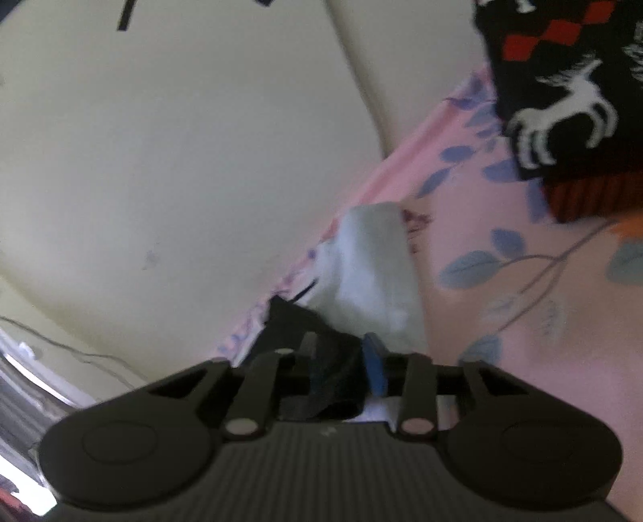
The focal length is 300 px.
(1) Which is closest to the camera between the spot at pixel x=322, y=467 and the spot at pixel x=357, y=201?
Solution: the spot at pixel x=322, y=467
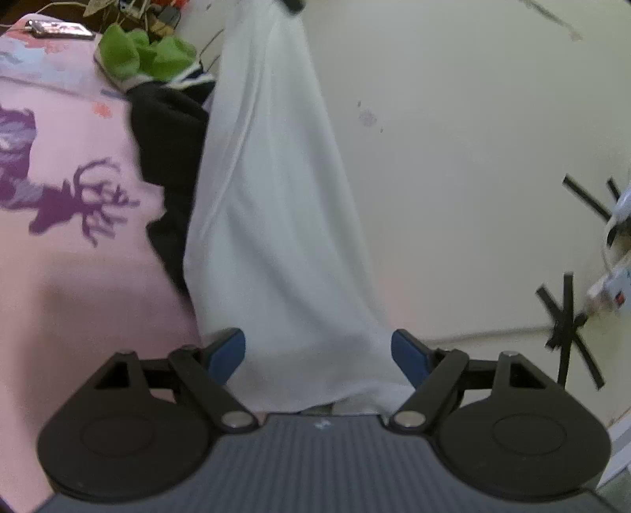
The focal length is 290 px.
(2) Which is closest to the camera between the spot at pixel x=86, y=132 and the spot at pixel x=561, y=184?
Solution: the spot at pixel x=86, y=132
